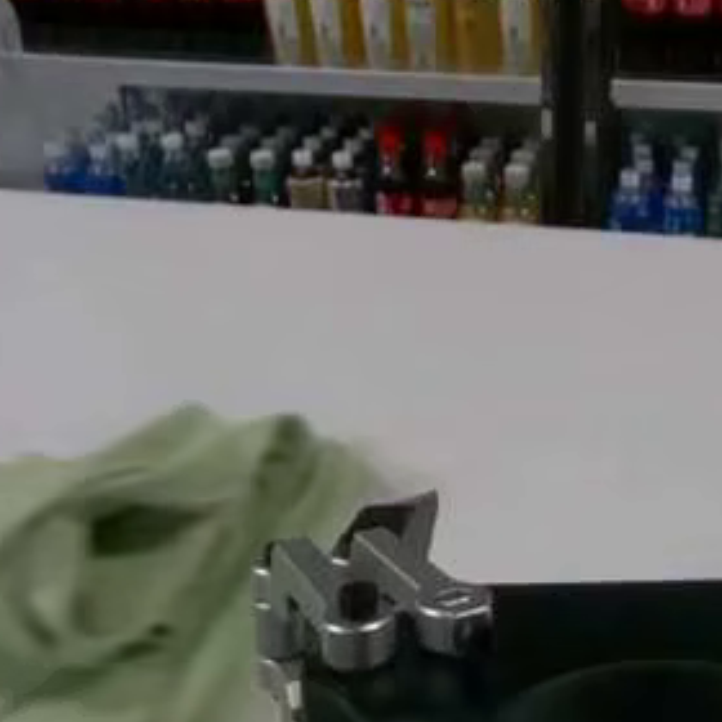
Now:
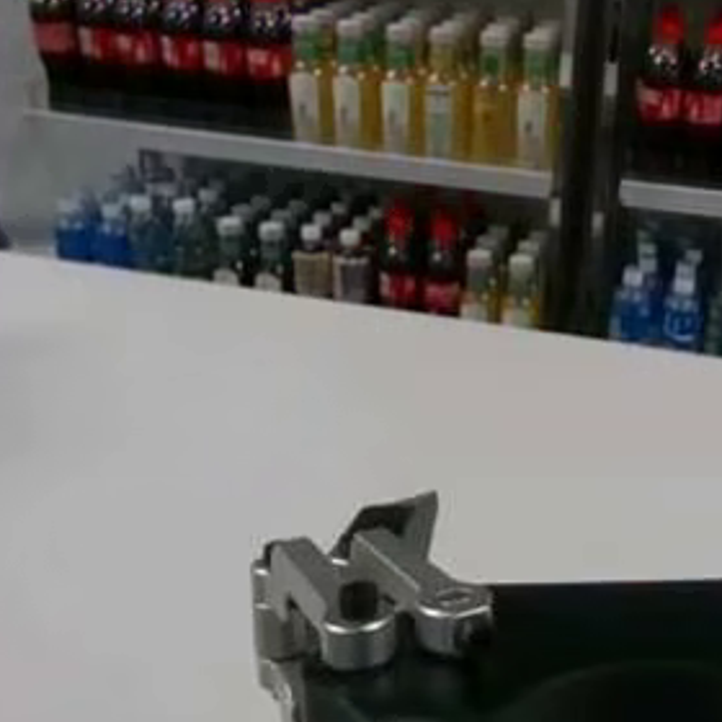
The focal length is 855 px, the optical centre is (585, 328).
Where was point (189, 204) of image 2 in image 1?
[177, 139]
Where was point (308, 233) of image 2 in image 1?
[299, 158]
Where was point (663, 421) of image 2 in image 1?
[670, 303]
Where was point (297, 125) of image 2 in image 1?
[277, 47]
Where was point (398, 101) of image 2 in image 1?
[378, 15]
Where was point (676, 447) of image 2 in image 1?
[685, 325]
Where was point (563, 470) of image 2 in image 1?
[575, 354]
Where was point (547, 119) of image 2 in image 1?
[532, 23]
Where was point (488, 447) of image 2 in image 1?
[500, 338]
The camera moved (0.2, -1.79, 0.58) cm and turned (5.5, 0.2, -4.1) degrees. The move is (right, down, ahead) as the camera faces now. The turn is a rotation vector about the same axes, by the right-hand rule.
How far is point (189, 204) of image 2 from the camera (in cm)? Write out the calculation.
In image 1: (177, 139)
Lens distortion: small
With the camera's turn undone = (177, 139) rotated by (-5.5, -0.2, 4.1) degrees = (192, 195)
Shift in y = 195 - 204 = -9 px, too small to triangulate
Depth by eye ≈ 141.5 cm
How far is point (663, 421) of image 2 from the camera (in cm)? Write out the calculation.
In image 1: (670, 303)
Lens distortion: small
With the camera's turn undone = (670, 303) rotated by (-5.5, -0.2, 4.1) degrees = (666, 391)
Shift in y = 391 - 421 = -30 px
Pixels from centre = 391 - 328 = 63 px
Depth = (focal length * move down - pixels from centre * move ahead) / shift = (855 * (-1.79) - 63 * 0.58) / (-30) = (-1530.45 - 36.54) / (-30) = -1566.99 / (-30) = 52.2 cm
